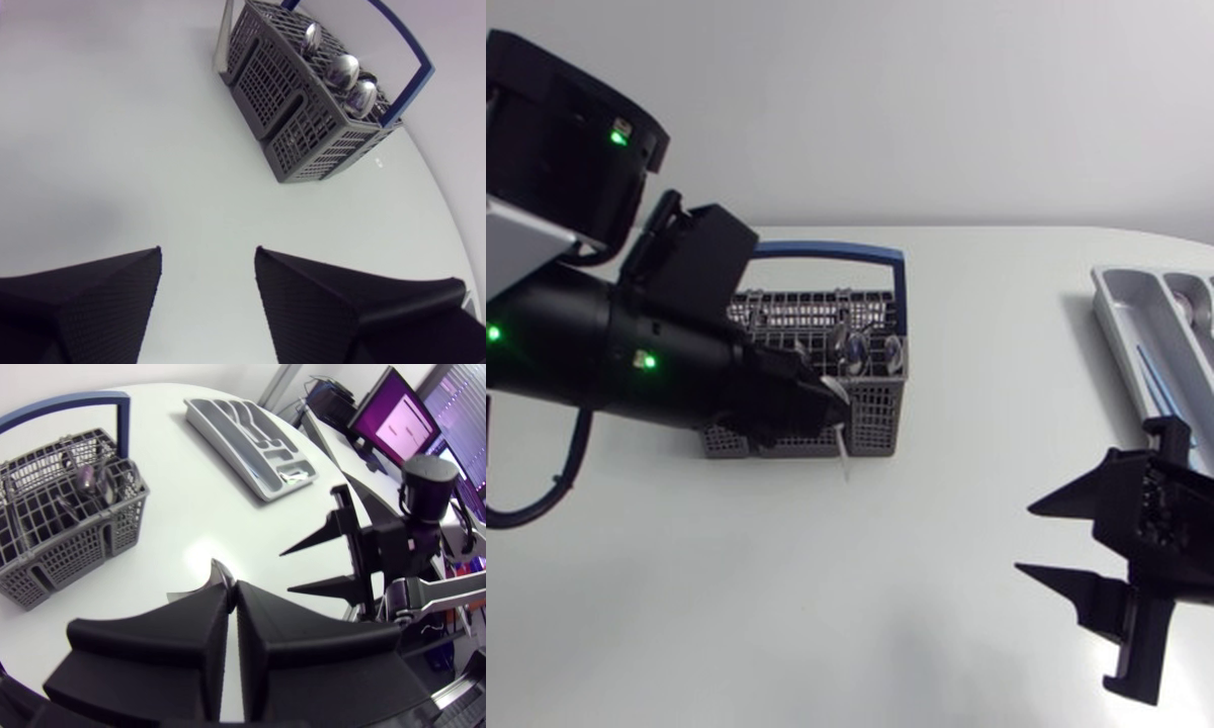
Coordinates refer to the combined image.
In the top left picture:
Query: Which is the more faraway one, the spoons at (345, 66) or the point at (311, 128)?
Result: the point at (311, 128)
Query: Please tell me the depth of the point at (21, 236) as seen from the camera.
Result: 16.9 cm
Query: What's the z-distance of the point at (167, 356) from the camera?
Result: 18.0 cm
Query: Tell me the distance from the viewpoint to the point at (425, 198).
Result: 51.1 cm
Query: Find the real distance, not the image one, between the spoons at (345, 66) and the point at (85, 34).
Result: 35.1 cm
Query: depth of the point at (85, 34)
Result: 31.6 cm
